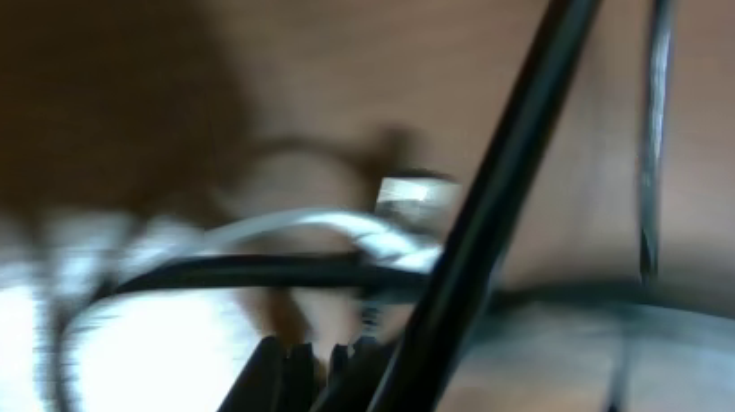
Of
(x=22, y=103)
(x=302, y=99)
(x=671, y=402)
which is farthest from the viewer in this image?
(x=671, y=402)

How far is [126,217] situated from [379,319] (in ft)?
0.22

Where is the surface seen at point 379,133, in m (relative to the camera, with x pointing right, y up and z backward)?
(0.002, 0.016, -0.124)

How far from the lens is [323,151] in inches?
4.68

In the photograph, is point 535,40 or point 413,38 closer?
point 413,38

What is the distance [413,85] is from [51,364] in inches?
3.55

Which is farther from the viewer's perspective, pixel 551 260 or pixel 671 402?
pixel 671 402

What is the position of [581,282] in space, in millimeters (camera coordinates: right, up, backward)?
(66, -23, -187)

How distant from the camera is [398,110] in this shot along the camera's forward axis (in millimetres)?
125

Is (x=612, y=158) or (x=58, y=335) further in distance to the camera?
(x=612, y=158)

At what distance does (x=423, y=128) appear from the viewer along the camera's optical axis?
0.13 metres

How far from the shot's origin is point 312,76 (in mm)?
111

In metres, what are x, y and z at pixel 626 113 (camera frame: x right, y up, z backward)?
(0.071, 0.026, -0.165)

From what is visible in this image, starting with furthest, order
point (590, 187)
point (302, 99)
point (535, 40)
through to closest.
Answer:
1. point (590, 187)
2. point (535, 40)
3. point (302, 99)

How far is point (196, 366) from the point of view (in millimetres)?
125

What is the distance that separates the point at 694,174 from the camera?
195 mm

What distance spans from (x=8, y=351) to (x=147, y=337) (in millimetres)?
25

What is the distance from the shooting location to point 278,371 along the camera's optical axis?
0.08 m

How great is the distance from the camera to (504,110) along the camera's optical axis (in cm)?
14.4

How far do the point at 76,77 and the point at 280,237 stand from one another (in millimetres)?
52

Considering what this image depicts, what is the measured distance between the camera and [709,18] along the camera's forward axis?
0.17 metres

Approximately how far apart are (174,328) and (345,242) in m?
0.04
